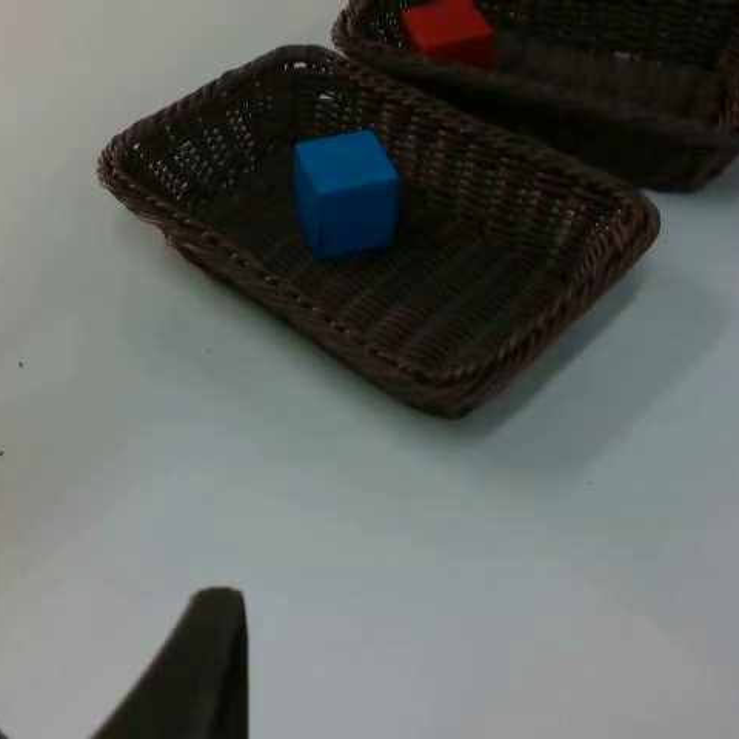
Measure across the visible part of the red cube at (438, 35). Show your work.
Actual size ≈ 5.8 cm
Edges: (405, 35), (493, 35)
Size in the image = 493 − 405 = 88 px
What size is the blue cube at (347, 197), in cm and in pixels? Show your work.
Actual size ≈ 7.0 cm
Edges: (335, 136), (359, 253)
Size in the image = √((359 − 335)² + (253 − 136)²) = 119 px
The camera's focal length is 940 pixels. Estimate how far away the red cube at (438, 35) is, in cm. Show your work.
Depth = focal length × actual size ÷ size in the image = 940 × 5.8 ÷ 88 = 62.0 cm
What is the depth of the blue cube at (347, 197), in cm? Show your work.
Depth = focal length × actual size ÷ size in the image = 940 × 7.0 ÷ 119 = 55.3 cm
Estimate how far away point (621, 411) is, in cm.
50.0
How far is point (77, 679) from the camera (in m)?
0.41
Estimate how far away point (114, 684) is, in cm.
41.3
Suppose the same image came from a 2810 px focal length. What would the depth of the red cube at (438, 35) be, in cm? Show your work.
Depth = focal length × actual size ÷ size in the image = 2810 × 5.8 ÷ 88 = 185.2 cm
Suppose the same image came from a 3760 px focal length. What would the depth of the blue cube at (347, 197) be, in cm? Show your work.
Depth = focal length × actual size ÷ size in the image = 3760 × 7.0 ÷ 119 = 221.2 cm
